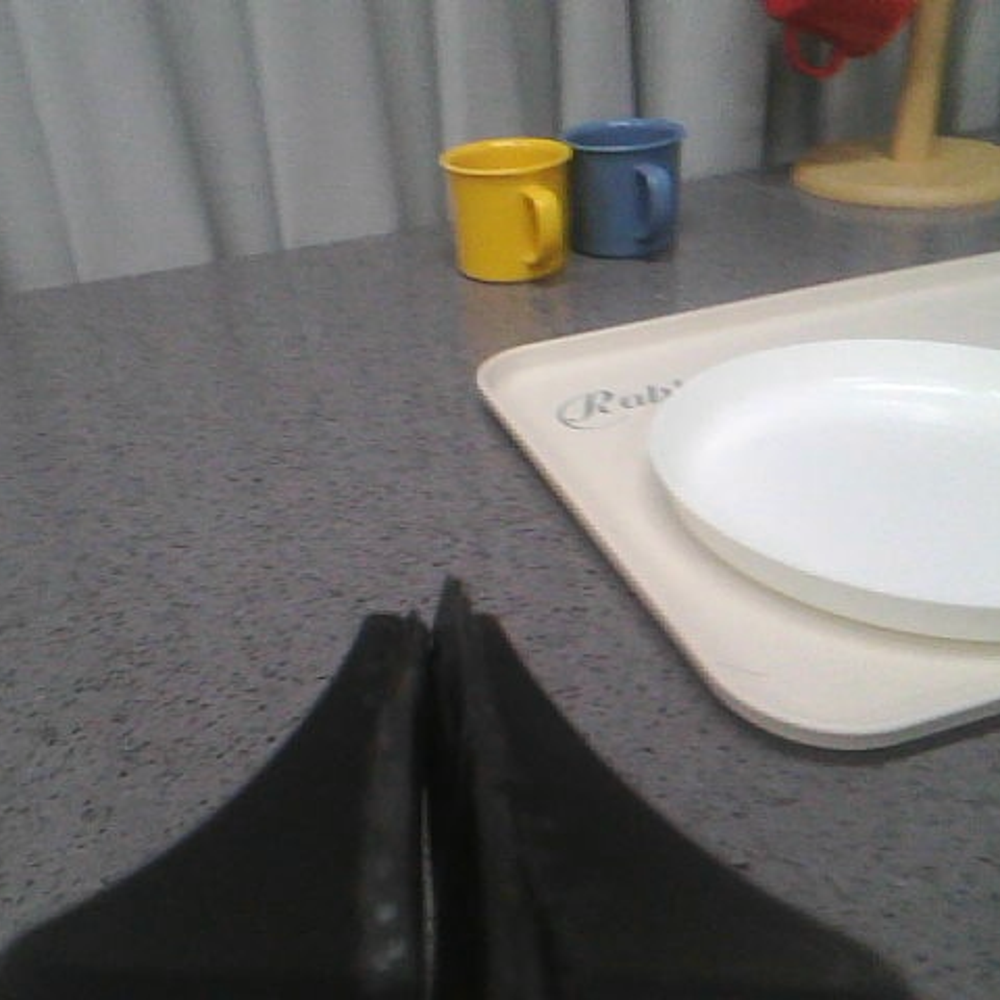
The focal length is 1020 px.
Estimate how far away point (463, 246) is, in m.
0.622
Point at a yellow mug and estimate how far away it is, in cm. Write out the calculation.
Pixel: (509, 182)
Edges: (453, 209), (567, 209)
Apparent span = 567 - 453 = 114 px
Physical span ≈ 7.0 cm
Distance = focal length · physical span / apparent span = 1020 · 7.0 / 114 = 62.6 cm
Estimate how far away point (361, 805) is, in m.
0.076
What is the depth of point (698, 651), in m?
0.290
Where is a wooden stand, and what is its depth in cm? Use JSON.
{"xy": [926, 167], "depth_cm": 69.6}
